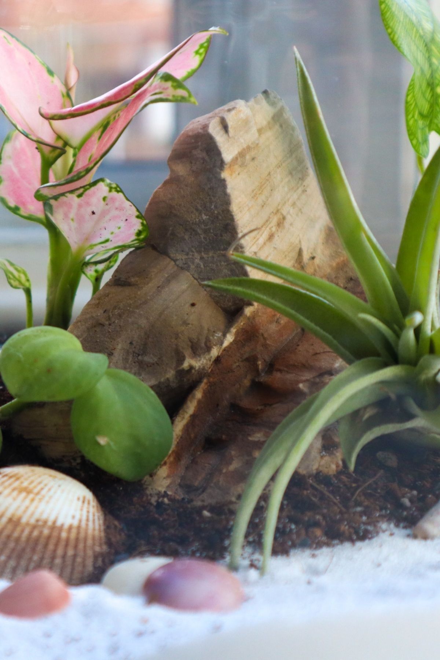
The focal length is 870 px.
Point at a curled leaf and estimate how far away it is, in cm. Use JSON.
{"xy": [117, 128], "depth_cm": 27.8}
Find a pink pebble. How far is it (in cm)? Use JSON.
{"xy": [194, 587], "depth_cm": 19.6}
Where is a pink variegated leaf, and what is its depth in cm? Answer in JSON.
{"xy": [107, 102], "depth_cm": 25.2}
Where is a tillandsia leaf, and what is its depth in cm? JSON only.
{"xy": [348, 211], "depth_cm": 26.2}
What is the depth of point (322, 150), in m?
0.259
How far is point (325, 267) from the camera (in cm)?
33.2
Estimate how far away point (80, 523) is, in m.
0.231
